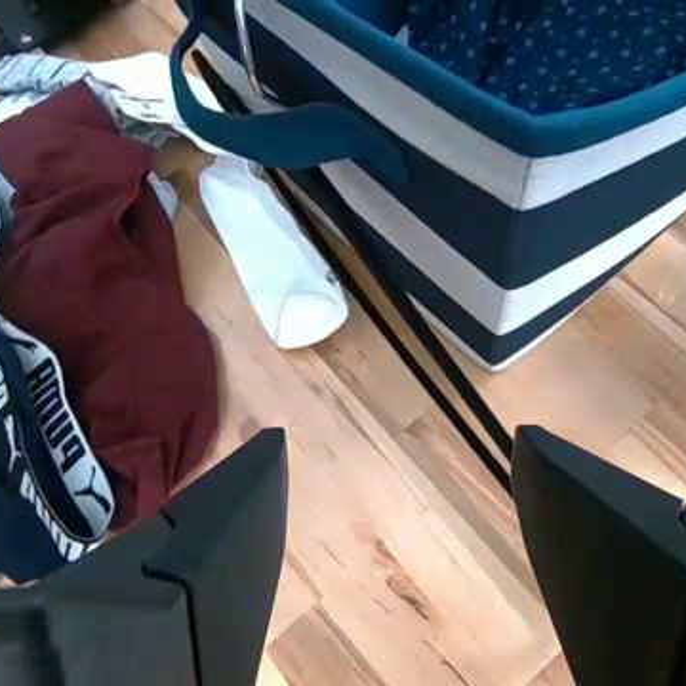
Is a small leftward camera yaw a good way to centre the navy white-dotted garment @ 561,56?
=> no
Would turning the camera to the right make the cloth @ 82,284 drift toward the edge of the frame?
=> yes
